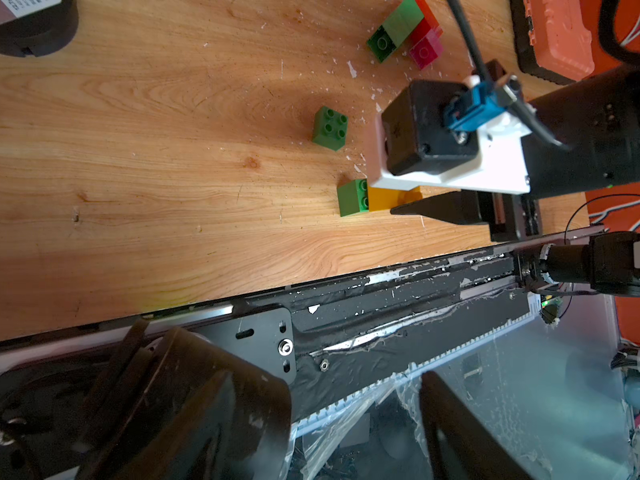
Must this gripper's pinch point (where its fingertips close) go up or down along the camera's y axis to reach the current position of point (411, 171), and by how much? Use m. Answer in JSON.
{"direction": "up", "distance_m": 0.077}

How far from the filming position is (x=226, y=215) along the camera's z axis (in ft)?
0.804

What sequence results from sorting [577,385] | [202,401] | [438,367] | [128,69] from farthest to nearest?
[577,385] → [438,367] → [128,69] → [202,401]

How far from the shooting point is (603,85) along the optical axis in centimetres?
12.9

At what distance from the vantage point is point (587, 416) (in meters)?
0.526

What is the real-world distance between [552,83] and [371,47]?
0.488m

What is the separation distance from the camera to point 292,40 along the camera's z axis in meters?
0.285

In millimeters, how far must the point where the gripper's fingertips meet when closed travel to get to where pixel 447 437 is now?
40

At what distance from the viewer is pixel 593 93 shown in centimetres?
13.1

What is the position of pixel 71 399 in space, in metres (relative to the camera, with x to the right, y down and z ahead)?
(-0.165, 0.098, 0.184)

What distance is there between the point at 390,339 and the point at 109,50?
369 millimetres

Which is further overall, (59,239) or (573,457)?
(573,457)

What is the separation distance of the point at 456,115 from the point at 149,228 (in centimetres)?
22.5

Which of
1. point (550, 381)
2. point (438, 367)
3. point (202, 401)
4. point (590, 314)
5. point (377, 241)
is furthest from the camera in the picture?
point (590, 314)

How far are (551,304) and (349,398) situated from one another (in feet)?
1.456

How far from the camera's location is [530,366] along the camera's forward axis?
44.7cm

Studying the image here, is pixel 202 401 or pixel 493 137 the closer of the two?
pixel 202 401

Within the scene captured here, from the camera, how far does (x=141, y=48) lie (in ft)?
0.728

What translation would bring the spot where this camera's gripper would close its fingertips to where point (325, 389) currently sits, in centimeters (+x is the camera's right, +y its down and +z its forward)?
(0.4, 9.4, 18.1)

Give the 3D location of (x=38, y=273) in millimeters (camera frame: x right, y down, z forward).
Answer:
(-192, 21, 188)

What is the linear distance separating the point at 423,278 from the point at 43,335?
36.9 centimetres

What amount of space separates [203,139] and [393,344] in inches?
11.30

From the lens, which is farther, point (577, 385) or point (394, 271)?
point (577, 385)

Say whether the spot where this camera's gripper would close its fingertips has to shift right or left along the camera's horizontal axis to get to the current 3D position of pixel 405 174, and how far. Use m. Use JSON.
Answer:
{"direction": "right", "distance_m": 0.038}

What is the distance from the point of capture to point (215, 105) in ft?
0.807

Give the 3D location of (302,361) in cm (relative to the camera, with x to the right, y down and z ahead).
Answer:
(-1.7, 11.2, 26.8)

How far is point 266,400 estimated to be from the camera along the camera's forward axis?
0.461 feet
